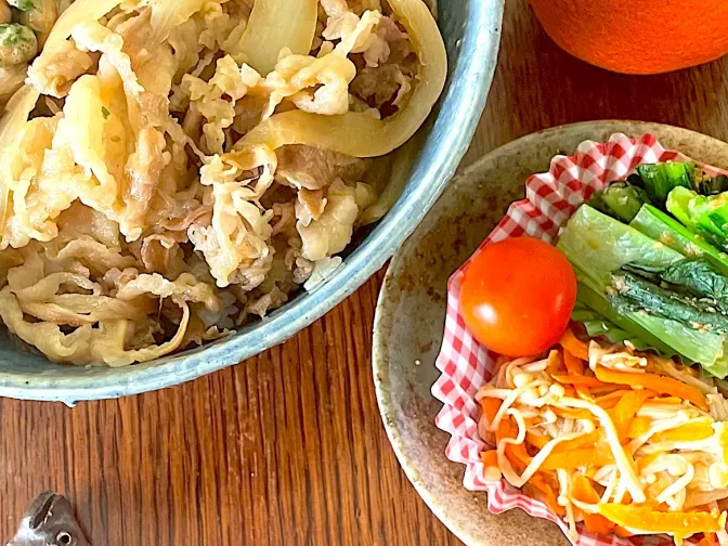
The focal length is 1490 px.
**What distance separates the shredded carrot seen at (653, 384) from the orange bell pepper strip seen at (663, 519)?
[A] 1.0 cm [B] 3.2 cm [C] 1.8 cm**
B

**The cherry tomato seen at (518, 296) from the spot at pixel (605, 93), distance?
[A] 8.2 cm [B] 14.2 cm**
A

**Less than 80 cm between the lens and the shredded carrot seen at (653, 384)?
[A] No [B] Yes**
B

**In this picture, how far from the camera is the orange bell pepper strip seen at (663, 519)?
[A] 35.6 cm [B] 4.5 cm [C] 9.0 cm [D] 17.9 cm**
A

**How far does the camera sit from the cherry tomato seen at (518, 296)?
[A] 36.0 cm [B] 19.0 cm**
A

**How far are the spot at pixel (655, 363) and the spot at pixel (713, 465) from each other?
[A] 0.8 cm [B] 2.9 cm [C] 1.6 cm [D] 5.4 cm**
B

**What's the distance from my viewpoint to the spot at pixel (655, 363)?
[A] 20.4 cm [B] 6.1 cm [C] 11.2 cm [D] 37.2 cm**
D

